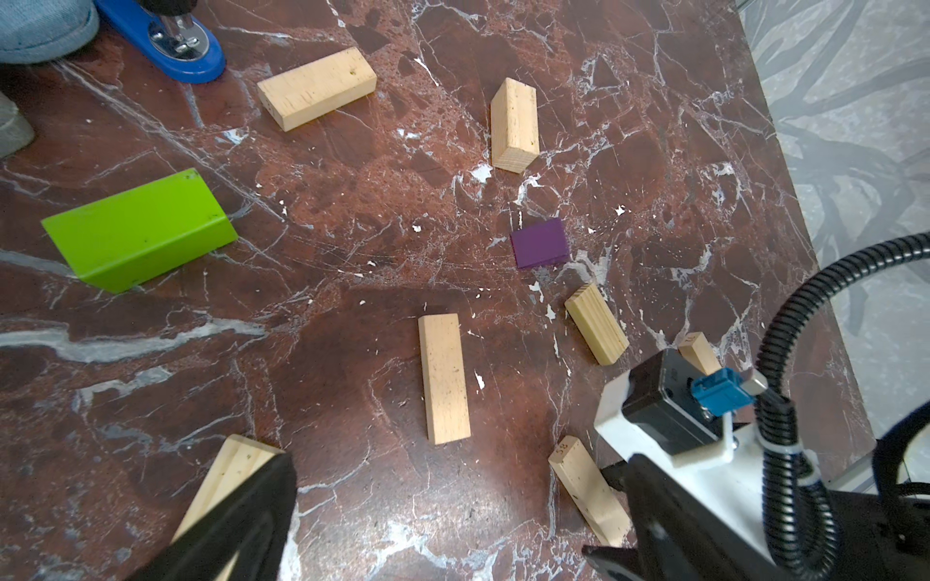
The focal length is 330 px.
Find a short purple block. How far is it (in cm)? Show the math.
Position in the image: (538, 242)
Edges: (513, 250), (567, 238)
Size in pixels = sqrt((567 - 513)^2 + (250 - 238)^2) = 55 px
Real size ≈ 4.3 cm
Distance from the camera = focal length * real size / size in pixels = 330 * 4.3 / 55 = 25.8 cm
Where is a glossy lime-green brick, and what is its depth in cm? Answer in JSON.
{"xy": [137, 230], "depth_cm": 15.2}
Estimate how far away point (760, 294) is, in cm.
40.9
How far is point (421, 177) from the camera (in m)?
0.25
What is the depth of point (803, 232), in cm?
49.5
